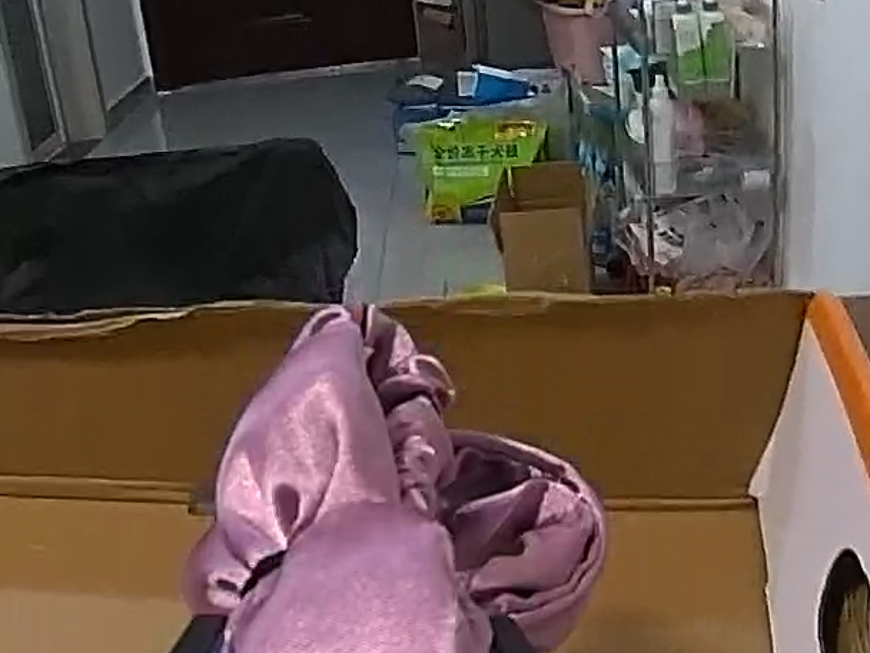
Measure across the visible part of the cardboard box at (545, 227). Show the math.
True size ≈ 17.9 cm
Opposite edges: (493, 229), (590, 226)
Size in the image = √((590 − 493)² + (229 − 226)²) = 97 px
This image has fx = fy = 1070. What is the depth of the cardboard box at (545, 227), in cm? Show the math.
Distance from the camera = focal length × true size ÷ size in the image = 1070 × 17.9 ÷ 97 = 197.5 cm
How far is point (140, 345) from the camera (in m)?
0.314
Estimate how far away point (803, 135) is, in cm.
161.8
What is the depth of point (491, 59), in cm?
274.2
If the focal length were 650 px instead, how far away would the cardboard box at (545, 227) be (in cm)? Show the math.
Distance from the camera = focal length × true size ÷ size in the image = 650 × 17.9 ÷ 97 = 119.9 cm
